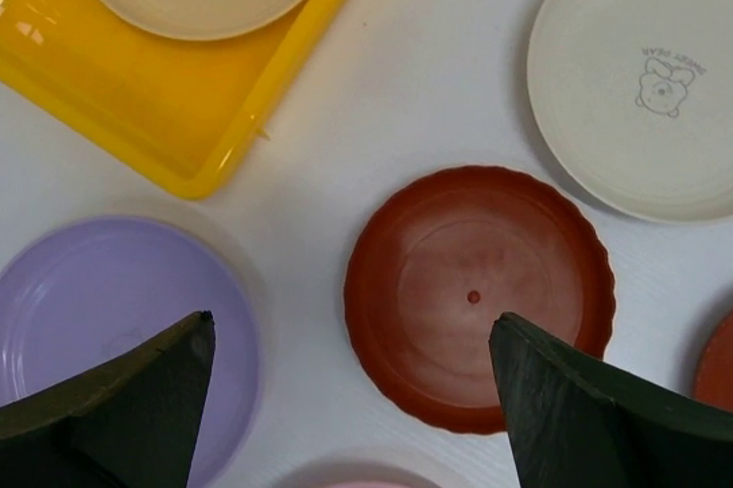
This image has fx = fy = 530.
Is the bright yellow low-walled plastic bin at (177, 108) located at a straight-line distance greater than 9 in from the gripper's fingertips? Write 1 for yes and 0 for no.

1

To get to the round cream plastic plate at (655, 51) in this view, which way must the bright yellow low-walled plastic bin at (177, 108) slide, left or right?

right

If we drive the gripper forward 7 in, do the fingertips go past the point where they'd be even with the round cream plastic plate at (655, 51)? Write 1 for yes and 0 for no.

0

